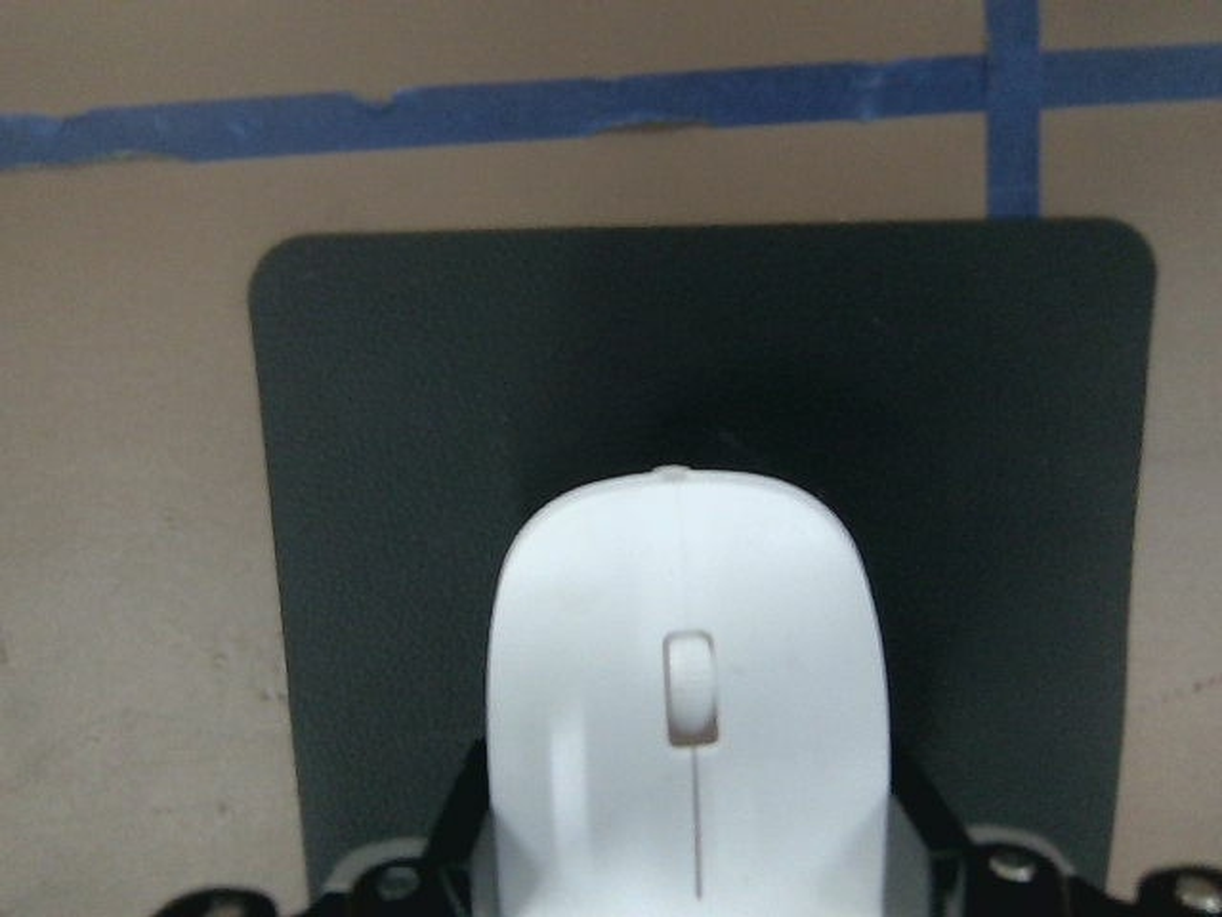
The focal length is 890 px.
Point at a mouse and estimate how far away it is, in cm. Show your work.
Position in the image: (690, 746)
Edges: (487, 691), (884, 691)
Apparent size = 884 - 487 = 397 px
Real size ~ 6.1 cm
Depth = focal length * real size / apparent size = 890 * 6.1 / 397 = 13.7 cm
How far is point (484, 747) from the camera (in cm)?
14.9
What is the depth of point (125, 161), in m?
0.15
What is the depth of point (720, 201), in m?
0.16
